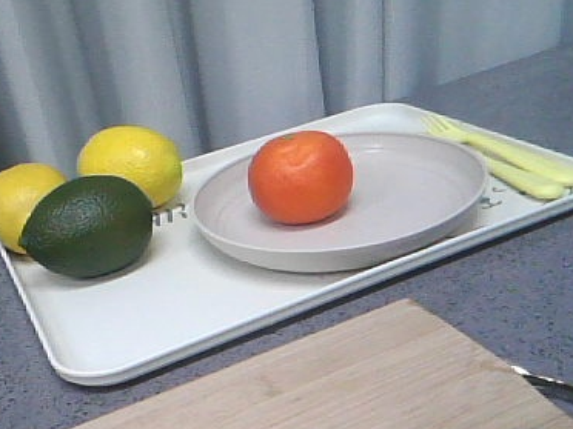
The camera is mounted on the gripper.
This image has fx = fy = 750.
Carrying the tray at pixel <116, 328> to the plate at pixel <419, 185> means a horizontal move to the right in the frame.
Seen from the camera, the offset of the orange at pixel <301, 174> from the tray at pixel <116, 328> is 11.3 cm right, 9.8 cm up and 4.1 cm forward.
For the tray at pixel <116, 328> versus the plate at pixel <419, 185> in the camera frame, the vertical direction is down.
